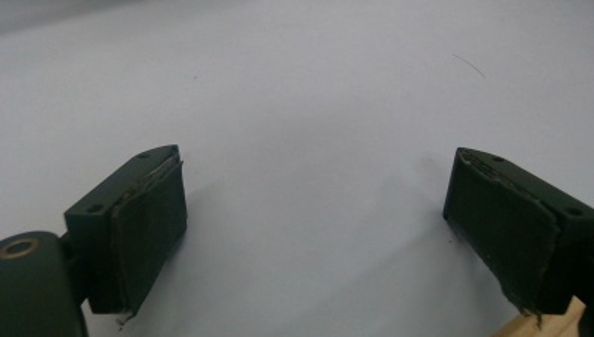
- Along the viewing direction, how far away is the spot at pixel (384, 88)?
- ~14 centimeters
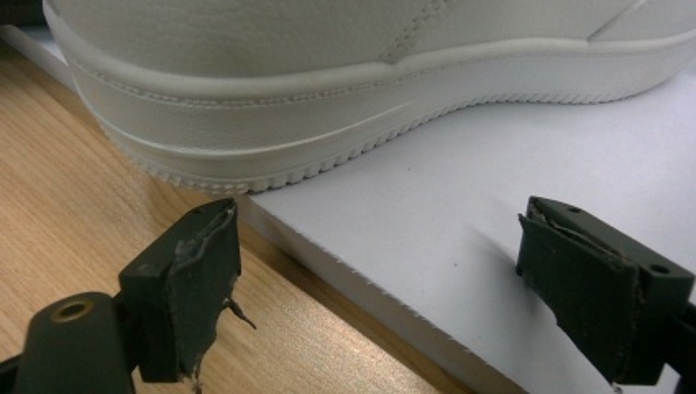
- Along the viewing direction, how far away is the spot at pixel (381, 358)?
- ~10 centimeters
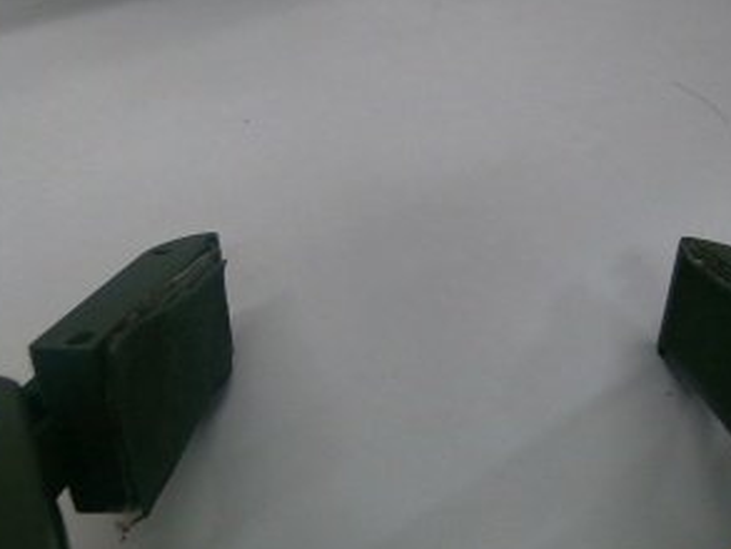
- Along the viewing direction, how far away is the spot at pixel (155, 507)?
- ~9 centimeters
